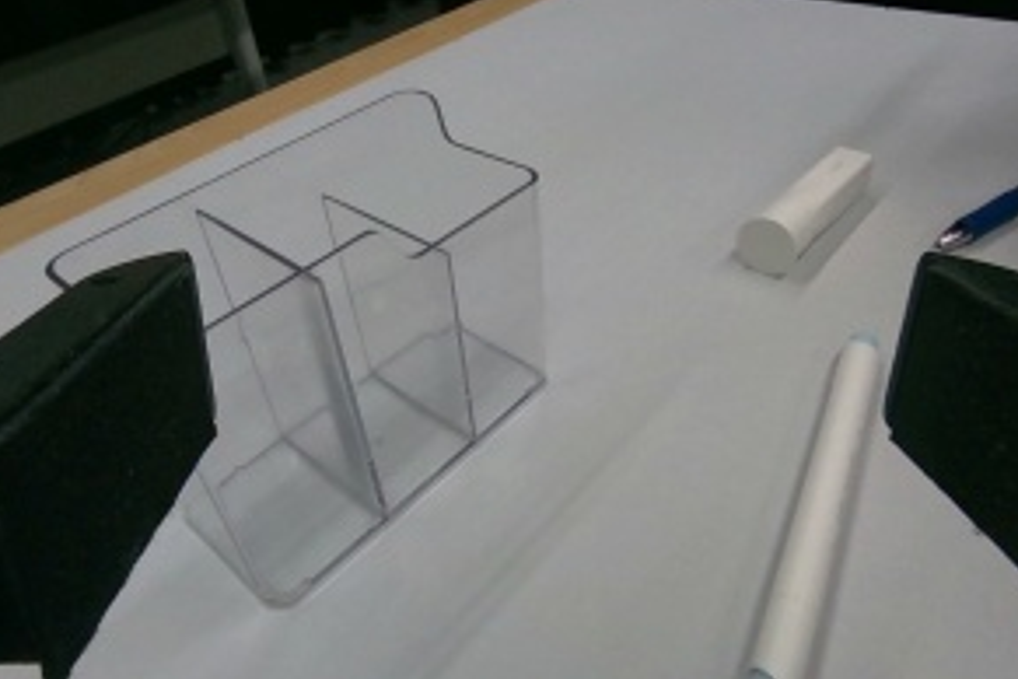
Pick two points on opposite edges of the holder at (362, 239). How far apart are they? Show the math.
True span: about 11.6 cm
Edges: (256, 159), (434, 477)
Span in pixels = sqrt((434 - 256)^2 + (477 - 159)^2) = 364 px
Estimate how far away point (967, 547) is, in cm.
21.8
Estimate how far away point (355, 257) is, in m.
0.187
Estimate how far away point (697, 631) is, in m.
0.206
